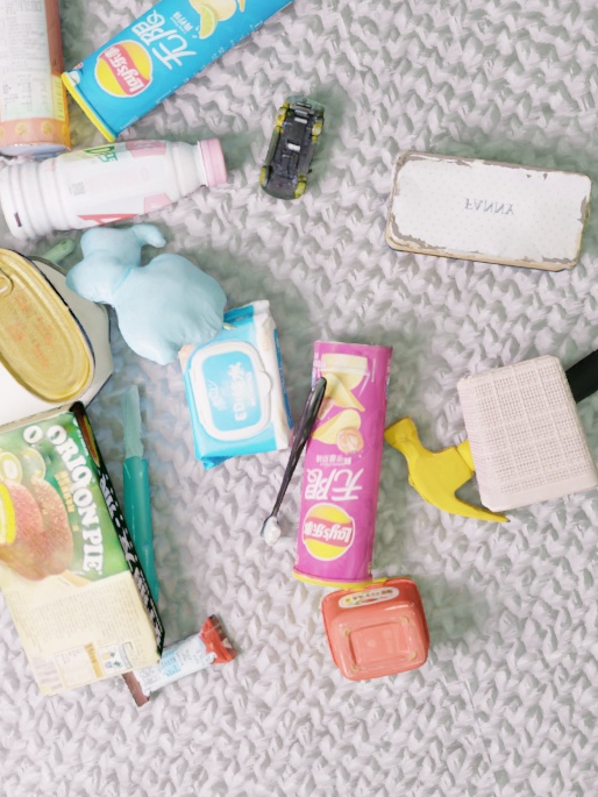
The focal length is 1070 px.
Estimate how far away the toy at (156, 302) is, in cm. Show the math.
Opposite edges: (89, 228), (204, 343)
Real span across the view ≈ 14.1 cm
Span in the image = √((204 − 89)² + (343 − 228)²) = 163 px
Distance = focal length × real span ÷ span in the image = 1070 × 14.1 ÷ 163 = 92.6 cm
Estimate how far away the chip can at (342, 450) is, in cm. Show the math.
Opposite edges: (352, 344), (331, 587)
Real span across the view ≈ 21.4 cm
Span in the image = √((352 − 331)² + (587 − 344)²) = 244 px
Distance = focal length × real span ÷ span in the image = 1070 × 21.4 ÷ 244 = 93.8 cm
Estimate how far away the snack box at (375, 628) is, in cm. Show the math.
Opposite edges: (327, 640), (425, 617)
Real span across the view ≈ 8.9 cm
Span in the image = √((425 − 327)² + (640 − 617)²) = 101 px
Distance = focal length × real span ÷ span in the image = 1070 × 8.9 ÷ 101 = 94.3 cm
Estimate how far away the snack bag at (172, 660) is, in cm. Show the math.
Opposite edges: (127, 687), (226, 634)
Real span across the view ≈ 10.3 cm
Span in the image = √((226 − 127)² + (687 − 634)²) = 112 px
Distance = focal length × real span ÷ span in the image = 1070 × 10.3 ÷ 112 = 98.4 cm
